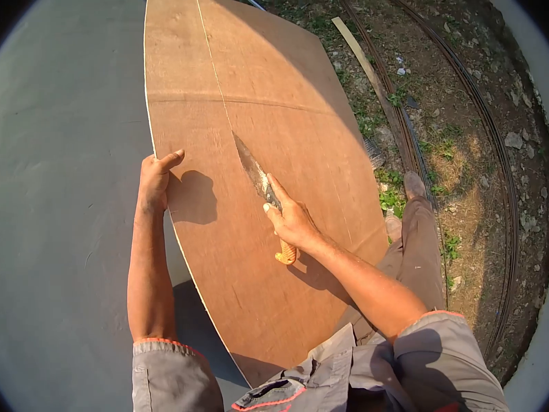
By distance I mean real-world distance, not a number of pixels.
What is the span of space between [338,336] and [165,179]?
1.975ft

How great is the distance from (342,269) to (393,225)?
866 millimetres

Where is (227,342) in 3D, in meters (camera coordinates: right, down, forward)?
(-0.099, 0.282, 0.368)

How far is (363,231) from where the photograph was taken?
85.9 centimetres

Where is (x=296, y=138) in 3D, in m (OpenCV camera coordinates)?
(0.069, -0.214, 0.646)

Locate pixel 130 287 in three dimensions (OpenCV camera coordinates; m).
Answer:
(-0.245, 0.132, 0.277)

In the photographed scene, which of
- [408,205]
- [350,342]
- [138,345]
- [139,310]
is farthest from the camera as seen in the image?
[408,205]

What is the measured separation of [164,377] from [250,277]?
284 mm

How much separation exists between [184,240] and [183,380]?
243 millimetres

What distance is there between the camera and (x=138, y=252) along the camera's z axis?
0.291 m

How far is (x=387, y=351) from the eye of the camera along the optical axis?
241 millimetres

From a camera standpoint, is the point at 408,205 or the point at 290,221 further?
the point at 408,205

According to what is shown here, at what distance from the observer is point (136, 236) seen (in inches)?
11.63

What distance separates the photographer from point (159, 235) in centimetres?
32.9

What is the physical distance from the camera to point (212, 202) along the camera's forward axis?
1.367ft

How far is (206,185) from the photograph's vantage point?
0.415m

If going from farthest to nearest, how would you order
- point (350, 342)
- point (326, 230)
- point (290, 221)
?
point (326, 230)
point (350, 342)
point (290, 221)

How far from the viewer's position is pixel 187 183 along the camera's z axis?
15.26 inches

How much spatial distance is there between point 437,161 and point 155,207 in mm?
1208

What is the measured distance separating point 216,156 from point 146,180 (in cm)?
17.3

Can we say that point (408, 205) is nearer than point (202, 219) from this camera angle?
No

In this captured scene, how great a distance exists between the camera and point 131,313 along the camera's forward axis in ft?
0.849

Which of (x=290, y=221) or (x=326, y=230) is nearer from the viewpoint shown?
(x=290, y=221)
